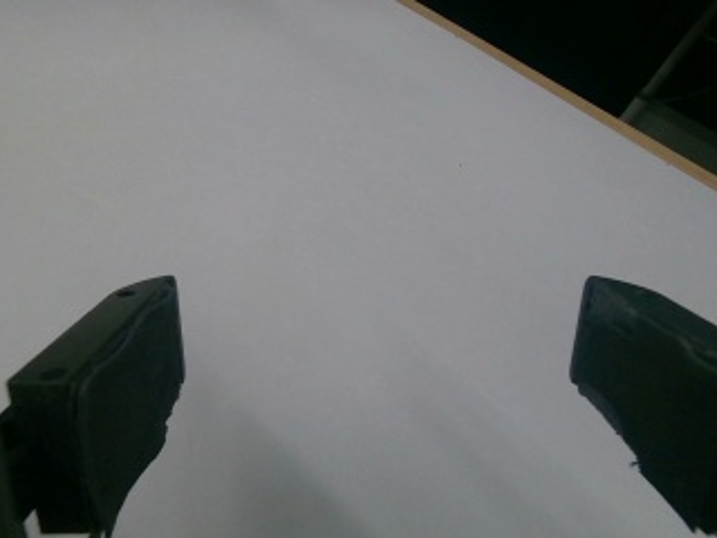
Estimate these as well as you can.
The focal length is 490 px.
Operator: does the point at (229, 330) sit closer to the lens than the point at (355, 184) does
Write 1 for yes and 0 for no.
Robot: 1
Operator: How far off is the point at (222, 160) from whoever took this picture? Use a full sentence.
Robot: Seen from the camera, the point at (222, 160) lies at a depth of 21.3 centimeters.
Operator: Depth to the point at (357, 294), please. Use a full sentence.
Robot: The distance from the camera to the point at (357, 294) comes out to 18.2 centimeters.
